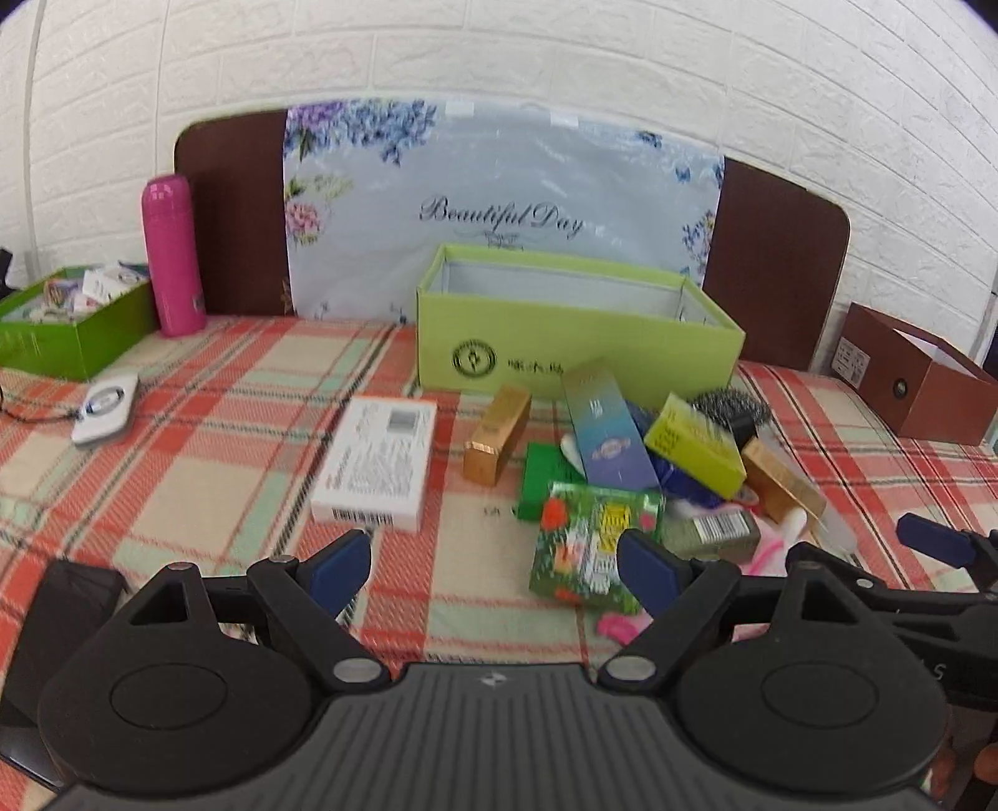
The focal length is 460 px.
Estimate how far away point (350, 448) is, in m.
0.298
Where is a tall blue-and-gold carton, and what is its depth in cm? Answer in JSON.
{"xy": [603, 434], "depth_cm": 28.5}
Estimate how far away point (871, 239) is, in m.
0.454
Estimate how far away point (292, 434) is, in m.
0.330
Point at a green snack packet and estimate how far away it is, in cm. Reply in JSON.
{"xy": [592, 543], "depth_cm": 22.1}
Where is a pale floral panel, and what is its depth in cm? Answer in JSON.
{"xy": [499, 188], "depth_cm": 44.0}
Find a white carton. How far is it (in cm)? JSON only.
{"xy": [377, 465], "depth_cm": 28.7}
